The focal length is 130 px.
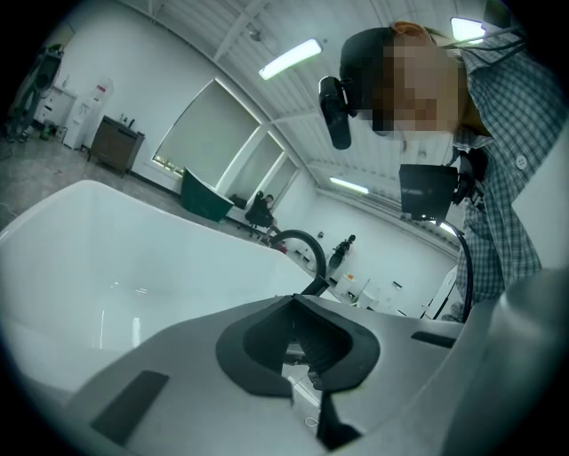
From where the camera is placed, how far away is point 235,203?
342.7 cm

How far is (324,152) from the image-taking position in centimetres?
331.6

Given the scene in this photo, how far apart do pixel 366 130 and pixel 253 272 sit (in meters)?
2.83

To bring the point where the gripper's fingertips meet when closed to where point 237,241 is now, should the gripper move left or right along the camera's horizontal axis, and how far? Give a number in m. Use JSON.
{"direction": "left", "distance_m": 0.368}

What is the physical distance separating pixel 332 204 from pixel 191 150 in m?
4.53

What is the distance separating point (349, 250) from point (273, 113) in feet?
14.44

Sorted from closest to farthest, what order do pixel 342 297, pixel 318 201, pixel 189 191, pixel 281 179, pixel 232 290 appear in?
1. pixel 232 290
2. pixel 189 191
3. pixel 342 297
4. pixel 281 179
5. pixel 318 201

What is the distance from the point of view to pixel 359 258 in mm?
3801

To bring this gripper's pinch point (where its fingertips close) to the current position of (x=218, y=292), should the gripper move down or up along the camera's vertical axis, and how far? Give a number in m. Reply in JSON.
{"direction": "down", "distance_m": 0.433}

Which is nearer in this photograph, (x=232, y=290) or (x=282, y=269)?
(x=232, y=290)

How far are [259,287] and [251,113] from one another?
12.202 ft

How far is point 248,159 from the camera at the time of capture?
125.33 inches

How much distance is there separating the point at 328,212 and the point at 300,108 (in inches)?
133.85

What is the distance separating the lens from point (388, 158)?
2.16 metres

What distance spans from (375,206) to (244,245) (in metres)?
3.93

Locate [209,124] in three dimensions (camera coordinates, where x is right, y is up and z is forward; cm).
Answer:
(-173.8, 225.0, 225.0)

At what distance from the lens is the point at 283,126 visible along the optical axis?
2.95m

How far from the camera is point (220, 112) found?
7.411 ft

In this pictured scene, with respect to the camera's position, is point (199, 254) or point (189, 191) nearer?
point (199, 254)

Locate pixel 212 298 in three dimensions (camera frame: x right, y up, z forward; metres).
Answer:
(-0.548, -0.519, 0.824)

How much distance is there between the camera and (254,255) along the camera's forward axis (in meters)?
1.06

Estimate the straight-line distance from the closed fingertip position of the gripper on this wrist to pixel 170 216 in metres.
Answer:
0.76

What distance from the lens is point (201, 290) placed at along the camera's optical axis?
2.489 feet

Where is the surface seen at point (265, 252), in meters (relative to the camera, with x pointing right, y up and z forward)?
(-0.205, -0.223, 1.147)

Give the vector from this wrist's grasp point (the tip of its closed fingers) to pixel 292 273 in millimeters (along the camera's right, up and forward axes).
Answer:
(30, -389, 1113)

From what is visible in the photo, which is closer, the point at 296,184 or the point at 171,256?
the point at 171,256

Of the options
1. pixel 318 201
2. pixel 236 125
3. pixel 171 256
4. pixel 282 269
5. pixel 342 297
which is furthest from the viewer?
pixel 318 201
